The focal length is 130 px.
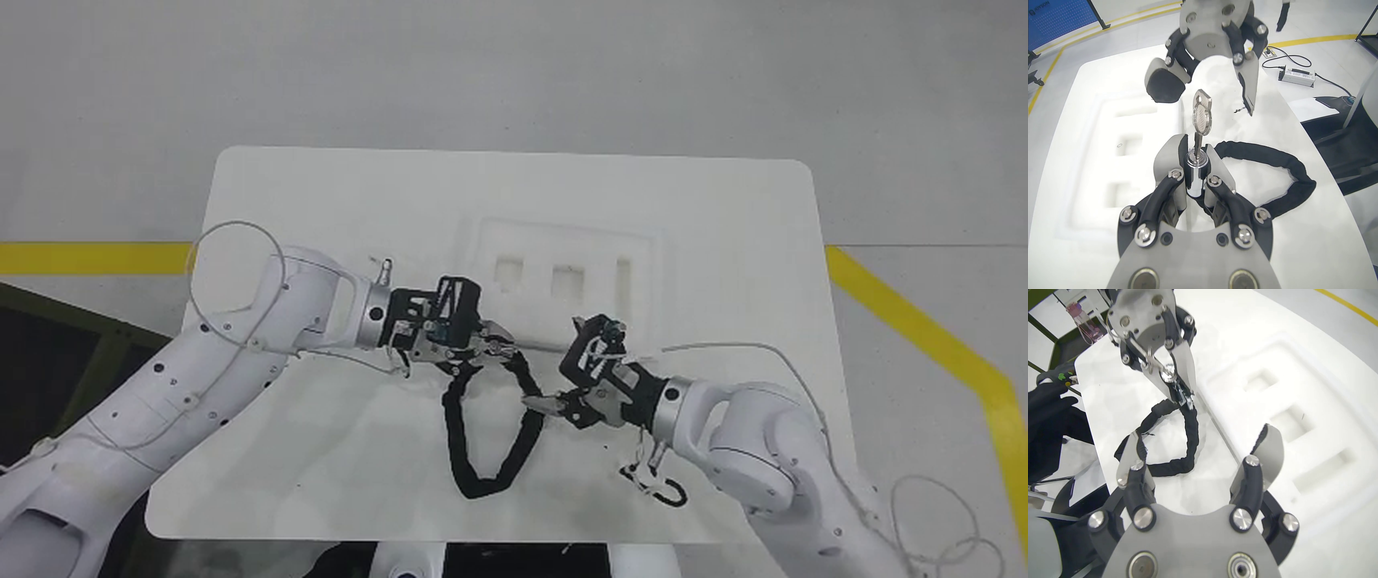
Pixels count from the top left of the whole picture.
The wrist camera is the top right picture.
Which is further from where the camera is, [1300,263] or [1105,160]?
[1105,160]

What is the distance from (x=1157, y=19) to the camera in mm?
1930

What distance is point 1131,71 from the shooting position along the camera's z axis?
15.79 inches

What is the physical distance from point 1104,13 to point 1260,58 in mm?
2641

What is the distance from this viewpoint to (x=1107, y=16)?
6.567ft

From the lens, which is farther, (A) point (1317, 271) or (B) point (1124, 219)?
(A) point (1317, 271)

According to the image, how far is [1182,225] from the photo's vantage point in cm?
20.5

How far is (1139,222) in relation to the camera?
0.211 feet

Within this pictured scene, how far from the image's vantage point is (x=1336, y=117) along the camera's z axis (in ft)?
1.721

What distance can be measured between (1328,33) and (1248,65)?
2415 mm

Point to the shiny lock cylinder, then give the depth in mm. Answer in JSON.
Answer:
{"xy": [1194, 175], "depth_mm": 101}

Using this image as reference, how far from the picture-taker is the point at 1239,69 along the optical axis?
127 millimetres

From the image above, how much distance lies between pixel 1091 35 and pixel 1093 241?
3.206 metres

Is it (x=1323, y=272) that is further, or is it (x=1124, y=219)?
(x=1323, y=272)

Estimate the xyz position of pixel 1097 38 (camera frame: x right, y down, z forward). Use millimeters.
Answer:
(-1568, -1743, 1932)

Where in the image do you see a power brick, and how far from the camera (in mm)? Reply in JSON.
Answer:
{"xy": [1297, 74], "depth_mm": 1046}

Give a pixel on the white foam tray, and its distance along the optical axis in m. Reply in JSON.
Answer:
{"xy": [1090, 154], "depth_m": 0.249}

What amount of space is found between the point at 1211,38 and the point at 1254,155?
19.8 cm

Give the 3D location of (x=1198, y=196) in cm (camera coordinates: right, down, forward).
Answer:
(0.3, 4.5, 11.9)

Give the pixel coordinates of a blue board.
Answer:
[1057,17]

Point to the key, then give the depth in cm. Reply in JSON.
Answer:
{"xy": [1202, 114], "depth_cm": 8.5}

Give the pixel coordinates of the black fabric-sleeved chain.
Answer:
(1291, 169)

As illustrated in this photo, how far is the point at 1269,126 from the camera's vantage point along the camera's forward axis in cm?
28.2
